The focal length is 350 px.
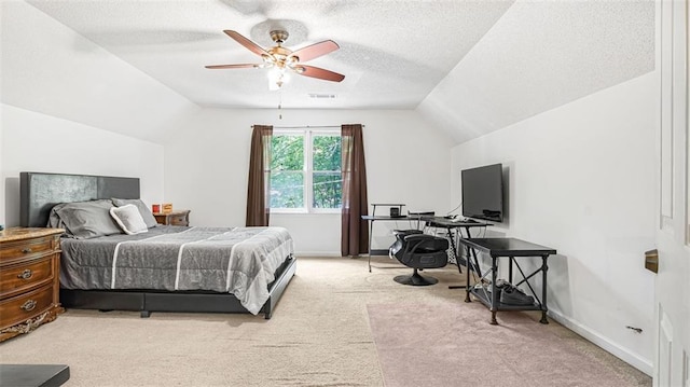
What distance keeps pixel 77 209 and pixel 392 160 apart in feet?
14.7

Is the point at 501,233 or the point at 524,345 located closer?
the point at 524,345

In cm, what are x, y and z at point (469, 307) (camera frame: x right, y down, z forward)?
(124, 114, 348)

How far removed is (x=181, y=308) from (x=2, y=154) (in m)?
2.21

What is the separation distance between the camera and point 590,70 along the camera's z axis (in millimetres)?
2592

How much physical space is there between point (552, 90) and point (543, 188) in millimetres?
937

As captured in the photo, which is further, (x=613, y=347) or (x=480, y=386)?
(x=613, y=347)

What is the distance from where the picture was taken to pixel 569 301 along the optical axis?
3.00 m

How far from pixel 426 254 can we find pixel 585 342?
173 cm

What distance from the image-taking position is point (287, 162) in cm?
624

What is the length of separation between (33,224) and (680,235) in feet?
15.1

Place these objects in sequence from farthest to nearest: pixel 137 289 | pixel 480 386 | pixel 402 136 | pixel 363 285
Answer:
pixel 402 136 → pixel 363 285 → pixel 137 289 → pixel 480 386

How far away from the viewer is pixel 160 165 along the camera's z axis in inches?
236

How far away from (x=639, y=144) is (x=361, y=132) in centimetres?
415

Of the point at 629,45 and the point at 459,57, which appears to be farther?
the point at 459,57

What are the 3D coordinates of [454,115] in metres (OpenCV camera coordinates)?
(1.59, -1.13, 5.06)

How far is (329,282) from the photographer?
439cm

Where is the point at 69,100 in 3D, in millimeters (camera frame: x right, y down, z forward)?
(-2970, -1000, 3766)

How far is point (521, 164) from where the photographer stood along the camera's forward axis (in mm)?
3840

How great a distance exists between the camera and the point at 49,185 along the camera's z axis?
11.7 ft

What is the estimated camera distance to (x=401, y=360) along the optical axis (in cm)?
244

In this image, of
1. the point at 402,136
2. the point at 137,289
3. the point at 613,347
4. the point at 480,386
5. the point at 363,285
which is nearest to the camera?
the point at 480,386

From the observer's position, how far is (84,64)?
3486mm
